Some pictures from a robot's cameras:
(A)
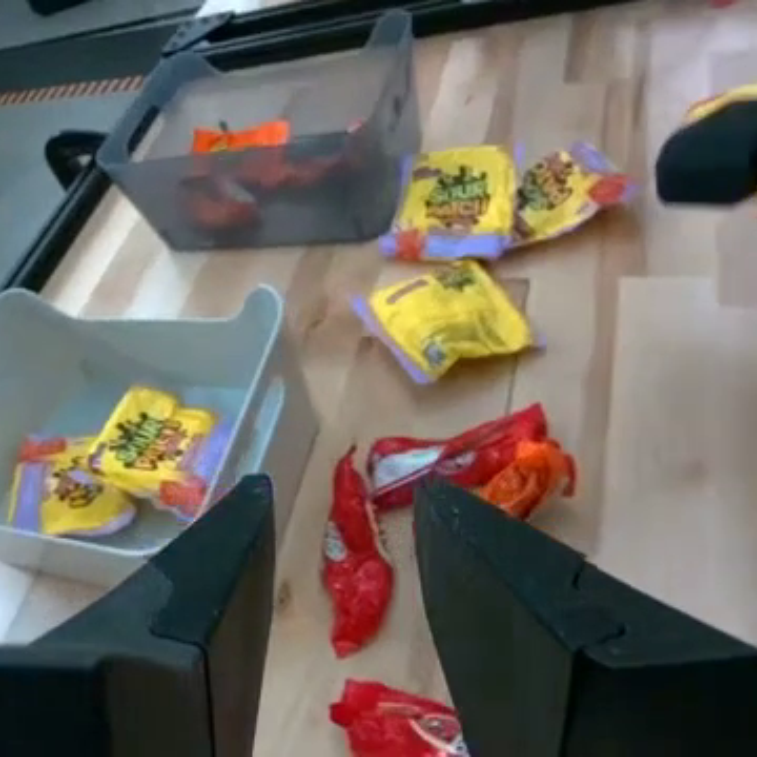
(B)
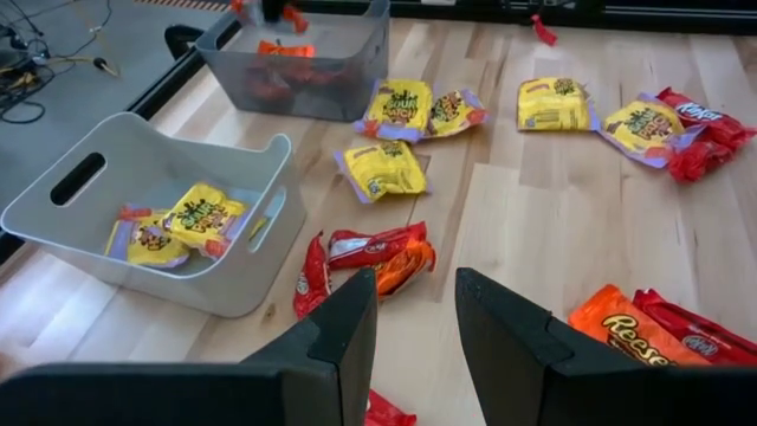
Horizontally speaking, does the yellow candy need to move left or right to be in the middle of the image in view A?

right

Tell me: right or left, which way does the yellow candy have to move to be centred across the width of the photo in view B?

left

